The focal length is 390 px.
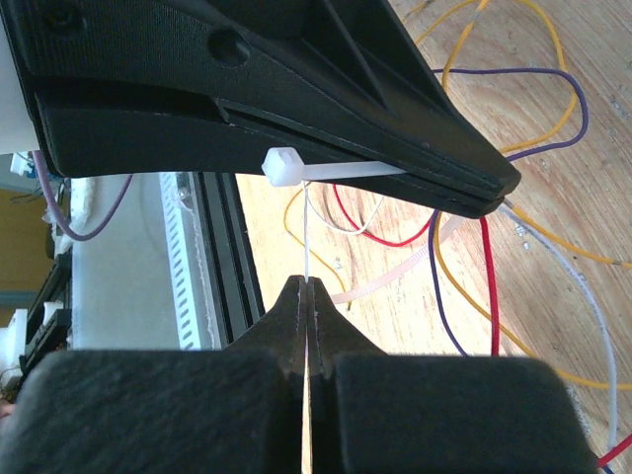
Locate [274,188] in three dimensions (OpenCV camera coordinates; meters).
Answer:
(-0.035, -0.041, 0.307)

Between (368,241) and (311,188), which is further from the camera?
(311,188)

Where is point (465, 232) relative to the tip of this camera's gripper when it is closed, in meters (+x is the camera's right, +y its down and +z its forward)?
(0.078, -0.021, 0.042)

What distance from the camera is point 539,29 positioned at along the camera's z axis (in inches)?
7.01

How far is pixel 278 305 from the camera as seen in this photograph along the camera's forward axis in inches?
4.29

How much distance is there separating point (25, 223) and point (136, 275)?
3.28m

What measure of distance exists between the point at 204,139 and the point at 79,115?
2.9 cm

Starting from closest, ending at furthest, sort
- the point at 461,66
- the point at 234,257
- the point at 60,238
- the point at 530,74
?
the point at 530,74, the point at 461,66, the point at 234,257, the point at 60,238

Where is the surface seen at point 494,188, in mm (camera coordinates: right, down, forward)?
(46, -14, 102)

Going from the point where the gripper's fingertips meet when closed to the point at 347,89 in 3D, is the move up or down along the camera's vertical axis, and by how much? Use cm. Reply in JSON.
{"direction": "up", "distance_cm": 5.7}

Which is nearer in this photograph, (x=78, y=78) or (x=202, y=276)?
(x=78, y=78)

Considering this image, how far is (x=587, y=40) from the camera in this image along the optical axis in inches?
6.44

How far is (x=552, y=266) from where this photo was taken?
6.37 inches

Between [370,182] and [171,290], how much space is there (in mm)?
349

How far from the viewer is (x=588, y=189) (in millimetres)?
156

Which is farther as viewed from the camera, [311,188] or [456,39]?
[311,188]

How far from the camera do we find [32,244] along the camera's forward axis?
117.73 inches

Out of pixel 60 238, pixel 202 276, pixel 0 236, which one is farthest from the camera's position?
pixel 0 236

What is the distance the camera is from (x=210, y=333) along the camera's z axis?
1.113ft

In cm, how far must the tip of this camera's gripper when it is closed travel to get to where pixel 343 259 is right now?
10.0

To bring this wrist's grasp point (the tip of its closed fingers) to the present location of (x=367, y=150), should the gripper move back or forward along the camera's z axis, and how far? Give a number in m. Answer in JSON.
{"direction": "back", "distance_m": 0.050}

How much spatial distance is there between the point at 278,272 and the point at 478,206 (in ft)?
0.66

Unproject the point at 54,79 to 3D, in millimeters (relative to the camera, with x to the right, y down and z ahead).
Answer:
(-61, -37, 88)

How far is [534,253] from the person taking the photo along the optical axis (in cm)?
16.7

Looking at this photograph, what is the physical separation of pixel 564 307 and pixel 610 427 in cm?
4.4

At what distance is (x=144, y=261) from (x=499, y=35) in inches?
16.77

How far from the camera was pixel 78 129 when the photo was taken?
3.69 inches
